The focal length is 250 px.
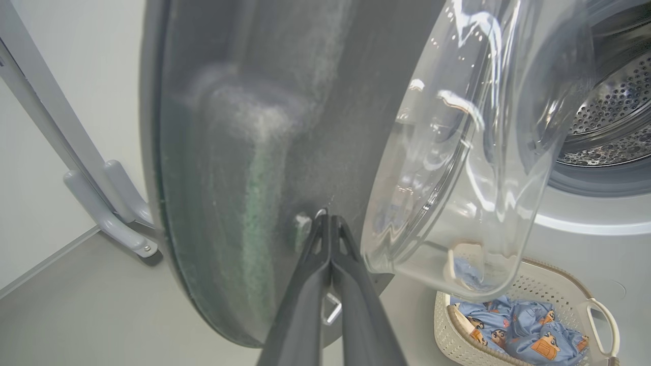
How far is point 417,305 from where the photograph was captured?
0.519 m

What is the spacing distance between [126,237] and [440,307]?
0.679 metres

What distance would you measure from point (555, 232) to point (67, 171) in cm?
98.4

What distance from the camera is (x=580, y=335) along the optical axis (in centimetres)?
40.3

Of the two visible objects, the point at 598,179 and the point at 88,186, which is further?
the point at 88,186

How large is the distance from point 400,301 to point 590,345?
0.326 m

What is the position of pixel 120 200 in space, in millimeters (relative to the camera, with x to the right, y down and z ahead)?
(-497, 59, 579)

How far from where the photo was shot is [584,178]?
389mm

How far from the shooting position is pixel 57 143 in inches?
17.86

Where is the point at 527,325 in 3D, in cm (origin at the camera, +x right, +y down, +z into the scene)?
(37.0, 27.6, 44.2)

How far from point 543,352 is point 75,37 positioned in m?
0.987

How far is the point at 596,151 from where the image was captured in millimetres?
366

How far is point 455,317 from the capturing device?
411 mm

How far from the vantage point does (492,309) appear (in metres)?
0.466

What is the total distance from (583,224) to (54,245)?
1086mm

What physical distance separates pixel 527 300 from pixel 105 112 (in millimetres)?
971

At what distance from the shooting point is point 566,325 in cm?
44.1

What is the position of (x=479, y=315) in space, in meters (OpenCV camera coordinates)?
(0.281, 0.257, 0.448)

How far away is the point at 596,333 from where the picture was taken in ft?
1.300
